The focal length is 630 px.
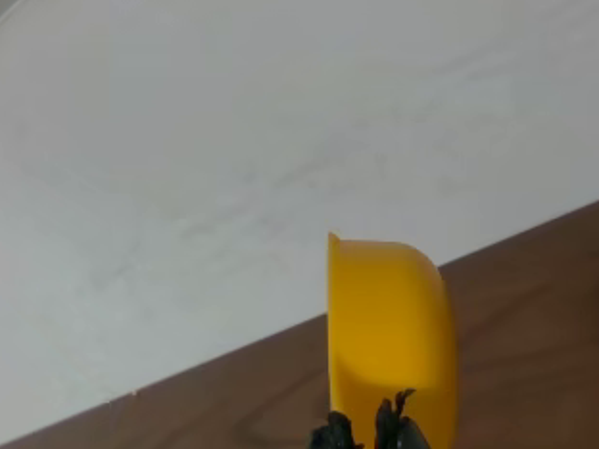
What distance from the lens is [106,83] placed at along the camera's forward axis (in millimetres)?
482

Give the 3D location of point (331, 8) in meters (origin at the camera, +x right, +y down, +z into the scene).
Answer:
(0.022, -0.143, 0.419)

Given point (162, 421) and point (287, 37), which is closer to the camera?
point (287, 37)

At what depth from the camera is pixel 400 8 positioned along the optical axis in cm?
41.0

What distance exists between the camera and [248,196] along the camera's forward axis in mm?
522

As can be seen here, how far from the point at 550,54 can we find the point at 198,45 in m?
0.24

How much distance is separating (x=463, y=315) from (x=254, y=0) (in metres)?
0.28

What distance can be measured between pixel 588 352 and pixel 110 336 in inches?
18.75

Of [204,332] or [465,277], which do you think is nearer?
[465,277]

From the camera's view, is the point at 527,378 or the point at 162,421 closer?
the point at 527,378

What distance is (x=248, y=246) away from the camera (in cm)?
55.5

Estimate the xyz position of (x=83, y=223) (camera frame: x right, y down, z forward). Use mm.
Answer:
(-190, 0, 571)

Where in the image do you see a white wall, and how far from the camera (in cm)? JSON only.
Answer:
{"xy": [317, 85], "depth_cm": 45.3}

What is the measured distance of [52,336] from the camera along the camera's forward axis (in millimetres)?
682

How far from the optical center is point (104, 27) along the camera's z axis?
0.46m

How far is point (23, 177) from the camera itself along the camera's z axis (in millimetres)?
552

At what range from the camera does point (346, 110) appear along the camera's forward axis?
1.510 feet

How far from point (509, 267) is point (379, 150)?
14.0 cm

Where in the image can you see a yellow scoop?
(390, 325)
